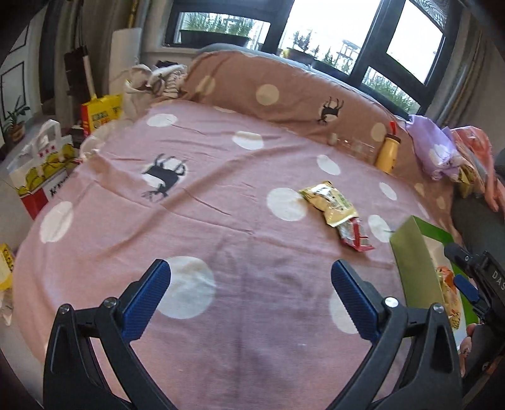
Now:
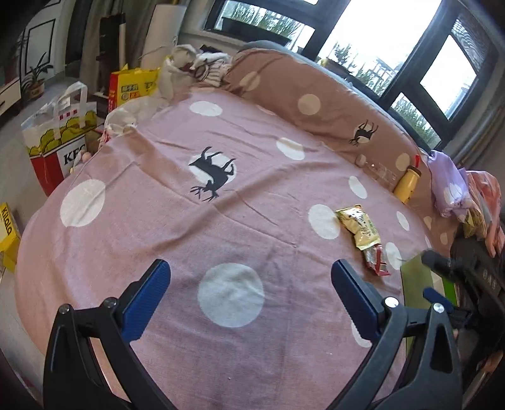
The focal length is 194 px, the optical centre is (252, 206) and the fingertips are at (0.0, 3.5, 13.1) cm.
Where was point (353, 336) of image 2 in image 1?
[335, 324]
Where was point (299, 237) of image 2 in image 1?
[255, 223]
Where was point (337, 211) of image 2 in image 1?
[301, 191]
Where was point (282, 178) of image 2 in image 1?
[236, 169]
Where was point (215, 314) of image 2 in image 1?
[164, 306]
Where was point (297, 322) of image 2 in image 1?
[256, 311]
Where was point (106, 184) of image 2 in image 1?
[72, 204]
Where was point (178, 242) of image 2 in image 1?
[129, 242]
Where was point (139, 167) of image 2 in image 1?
[99, 184]
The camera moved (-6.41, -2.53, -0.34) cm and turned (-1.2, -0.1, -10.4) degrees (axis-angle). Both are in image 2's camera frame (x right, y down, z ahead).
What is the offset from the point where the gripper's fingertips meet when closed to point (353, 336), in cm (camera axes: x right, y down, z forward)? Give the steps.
Same point in image 1: (335, 324)
Lens distortion: too large to triangulate
Depth by eye ≈ 18.5 cm
Right of the camera ≈ 13.2 cm
Down from the camera ≈ 17.0 cm
Offset = (right, down, depth) - fingertips = (13.2, 17.0, 18.5) - (0.0, 3.5, 13.1) = (13.2, 13.5, 5.4) cm
Between the fingers? no
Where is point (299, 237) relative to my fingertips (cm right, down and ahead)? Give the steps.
Same point in image 1: (255, 223)
Lens distortion: small
With the camera's turn undone = (255, 223) rotated by (1.2, 0.1, 10.4) degrees = (253, 219)
Disparity in x = 253 - 299 = -46 px
Pixels from centre = 253 - 252 = 1 px
Depth = (focal length × move right - pixels from centre × move ahead) / disparity = (194 × (-6.41) - 1 × (-0.34)) / (-46) = (-1243.54 - (-0.34)) / (-46) = -1243.2 / (-46) = 27.0 cm
Right of the camera ≈ 6.7 cm
Down from the camera ≈ 4.4 cm
Offset = (right, down, depth) - fingertips = (6.7, 4.4, 27.0) - (0.0, 3.5, 13.1) = (6.7, 0.9, 13.9) cm
Between the fingers? no
